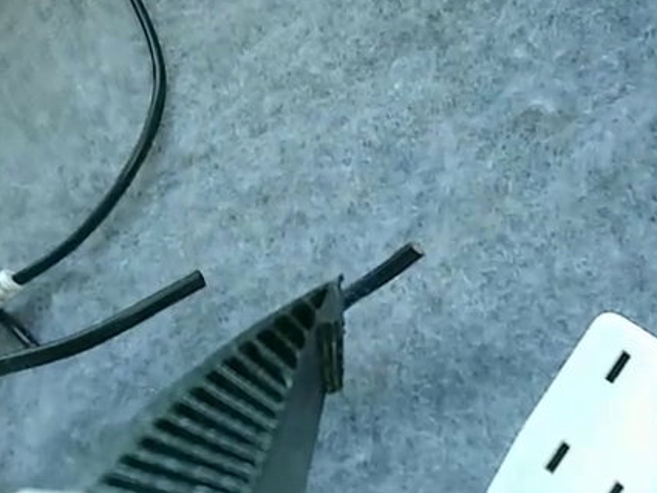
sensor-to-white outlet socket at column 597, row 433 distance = 0.138 m
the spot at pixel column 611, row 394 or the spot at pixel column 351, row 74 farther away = The spot at pixel column 351, row 74
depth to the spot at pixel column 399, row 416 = 0.169 m
